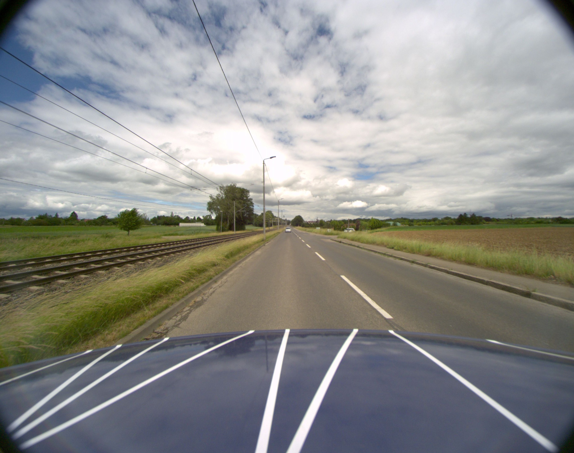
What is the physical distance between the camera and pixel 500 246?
23143mm

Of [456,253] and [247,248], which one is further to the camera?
[247,248]

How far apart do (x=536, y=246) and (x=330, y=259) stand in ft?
90.1

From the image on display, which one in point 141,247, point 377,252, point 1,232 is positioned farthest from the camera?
point 1,232

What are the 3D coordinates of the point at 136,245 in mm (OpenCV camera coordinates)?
(-14246, 1551, 18897)

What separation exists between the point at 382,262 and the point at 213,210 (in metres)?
65.4

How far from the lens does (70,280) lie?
6530mm

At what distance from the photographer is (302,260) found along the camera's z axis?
9.97 metres

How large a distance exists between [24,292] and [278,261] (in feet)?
25.9

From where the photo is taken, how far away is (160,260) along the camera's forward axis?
35.7 feet

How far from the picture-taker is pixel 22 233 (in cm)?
3704

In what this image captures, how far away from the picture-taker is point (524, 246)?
2261 centimetres

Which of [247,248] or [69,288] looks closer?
[69,288]

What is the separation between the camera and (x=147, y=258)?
1171 cm

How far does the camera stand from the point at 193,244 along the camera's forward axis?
19674 mm

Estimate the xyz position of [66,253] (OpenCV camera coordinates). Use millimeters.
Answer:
(-14254, 1590, 12966)

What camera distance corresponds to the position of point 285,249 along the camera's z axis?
14.9 meters

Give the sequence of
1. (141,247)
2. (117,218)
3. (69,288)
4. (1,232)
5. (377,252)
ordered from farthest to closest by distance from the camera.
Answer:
(1,232)
(117,218)
(141,247)
(377,252)
(69,288)

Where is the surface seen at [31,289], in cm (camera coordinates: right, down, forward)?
(-703, 167, 554)

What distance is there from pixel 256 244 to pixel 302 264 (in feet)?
26.1

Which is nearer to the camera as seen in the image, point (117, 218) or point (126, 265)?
point (126, 265)

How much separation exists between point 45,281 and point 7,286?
0.76 m

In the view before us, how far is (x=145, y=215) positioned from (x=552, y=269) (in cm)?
4103
